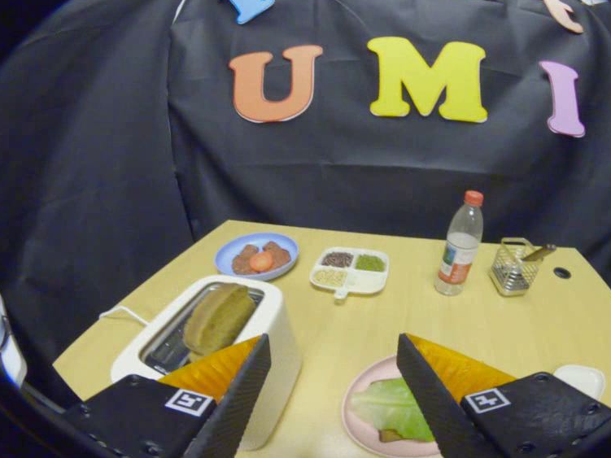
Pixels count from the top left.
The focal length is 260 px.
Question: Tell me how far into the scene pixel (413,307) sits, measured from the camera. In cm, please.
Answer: 44.3 centimeters

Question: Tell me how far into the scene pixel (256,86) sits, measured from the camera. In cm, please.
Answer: 72.4 centimeters

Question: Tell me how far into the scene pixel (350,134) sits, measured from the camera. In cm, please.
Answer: 73.0 centimeters

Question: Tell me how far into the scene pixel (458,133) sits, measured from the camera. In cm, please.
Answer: 63.1 centimeters

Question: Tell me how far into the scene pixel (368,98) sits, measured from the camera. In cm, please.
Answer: 66.8 centimeters

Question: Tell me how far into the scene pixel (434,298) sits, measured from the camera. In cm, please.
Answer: 45.9 centimeters

